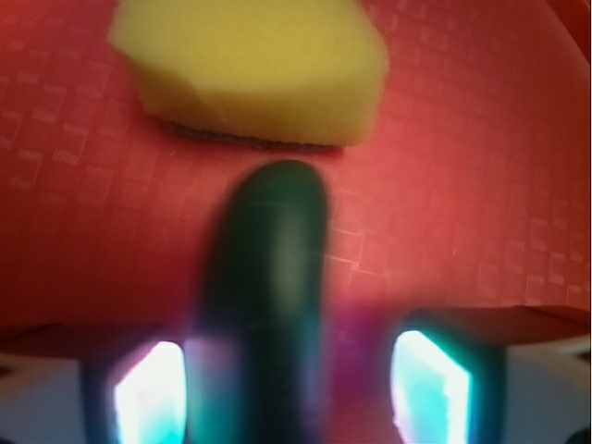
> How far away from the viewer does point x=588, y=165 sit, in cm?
10.4 centimetres
